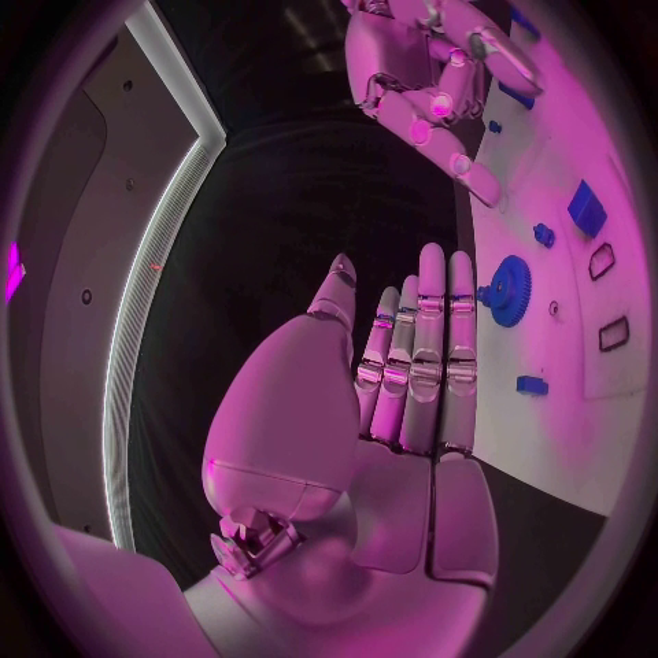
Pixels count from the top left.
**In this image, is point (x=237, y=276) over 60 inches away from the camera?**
No.

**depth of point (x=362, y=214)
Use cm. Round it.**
About 62 centimetres.

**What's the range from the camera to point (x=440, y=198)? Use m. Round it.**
About 0.56 metres.

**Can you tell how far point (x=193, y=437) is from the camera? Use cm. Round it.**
About 62 centimetres.

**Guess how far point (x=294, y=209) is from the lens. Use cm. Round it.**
About 70 centimetres.

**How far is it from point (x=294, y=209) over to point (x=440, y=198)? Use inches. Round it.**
About 23 inches.

